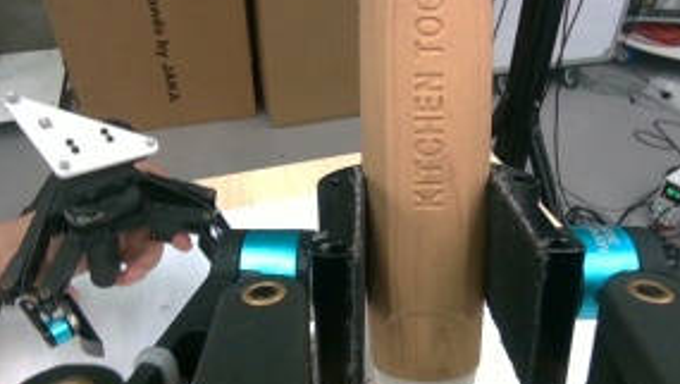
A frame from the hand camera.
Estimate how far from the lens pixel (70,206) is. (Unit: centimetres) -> approx. 35.5 centimetres
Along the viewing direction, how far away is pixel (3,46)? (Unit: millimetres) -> approx. 2503 millimetres
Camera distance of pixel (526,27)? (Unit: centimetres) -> approx. 129.7 centimetres
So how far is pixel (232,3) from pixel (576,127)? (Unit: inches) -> approx. 55.9 inches
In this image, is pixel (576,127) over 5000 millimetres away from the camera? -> no
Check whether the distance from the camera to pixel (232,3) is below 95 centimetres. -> no
